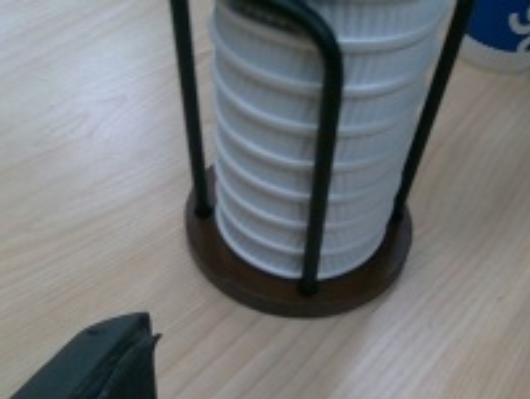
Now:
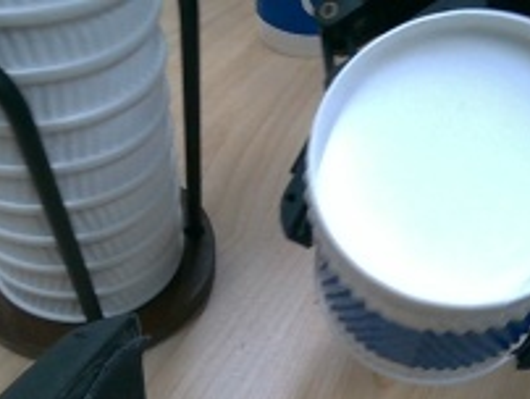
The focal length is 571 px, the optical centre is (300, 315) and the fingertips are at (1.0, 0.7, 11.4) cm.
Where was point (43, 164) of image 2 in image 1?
[332, 125]
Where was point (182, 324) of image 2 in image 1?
[375, 297]
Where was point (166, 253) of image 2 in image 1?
[378, 227]
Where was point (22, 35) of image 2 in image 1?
[356, 8]
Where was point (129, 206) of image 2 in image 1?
[370, 177]
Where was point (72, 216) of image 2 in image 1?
[333, 177]
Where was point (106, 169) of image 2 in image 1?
[369, 138]
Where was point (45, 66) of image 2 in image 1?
[363, 38]
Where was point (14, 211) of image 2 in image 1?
[281, 165]
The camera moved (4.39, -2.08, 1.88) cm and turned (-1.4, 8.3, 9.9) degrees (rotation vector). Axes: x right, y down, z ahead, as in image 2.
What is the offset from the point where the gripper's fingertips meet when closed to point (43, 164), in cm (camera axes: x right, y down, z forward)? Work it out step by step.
Same point in image 1: (332, 125)
Lens distortion: small
With the camera's turn undone = (332, 125) rotated by (1.4, -8.3, -9.9) degrees = (214, 113)
Disparity in x = 214 − 43 = 171 px
Pixels from centre = 214 − 300 = -86 px
Depth = (focal length × move right − pixels from centre × move ahead) / disparity = (571 × 4.39 − (-86) × 1.88) / 171 = (2506.69 − (-161.68)) / 171 = 2668.37 / 171 = 15.6 cm
Right of the camera = (x − centre x) × depth / focal length = (43 − 300) × 15.6 / 571 = -7.0 cm
Down from the camera = (y − centre y) × depth / focal length = (164 − 315) × 15.6 / 571 = -4.1 cm
From the fingertips = (right, down, depth) − fingertips = (-7.0, -4.1, 15.6) − (1.0, 0.7, 11.4) = (-8.0, -4.8, 4.2) cm
Between the fingers? no
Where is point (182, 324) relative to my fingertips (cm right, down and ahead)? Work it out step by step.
Same point in image 1: (375, 297)
Lens distortion: small
With the camera's turn undone = (375, 297) rotated by (1.4, -8.3, -9.9) degrees = (287, 278)
Disparity in x = 287 − 182 = 105 px
Pixels from centre = 287 − 300 = -13 px
Depth = (focal length × move right − pixels from centre × move ahead) / disparity = (571 × 4.39 − (-13) × 1.88) / 105 = (2506.69 − (-24.44)) / 105 = 2531.13 / 105 = 24.1 cm
Right of the camera = (x − centre x) × depth / focal length = (182 − 300) × 24.1 / 571 = -5.0 cm
Down from the camera = (y − centre y) × depth / focal length = (324 − 315) × 24.1 / 571 = 0.4 cm
From the fingertips = (right, down, depth) − fingertips = (-5.0, 0.4, 24.1) − (1.0, 0.7, 11.4) = (-6.0, -0.3, 12.7) cm
Between the fingers? no
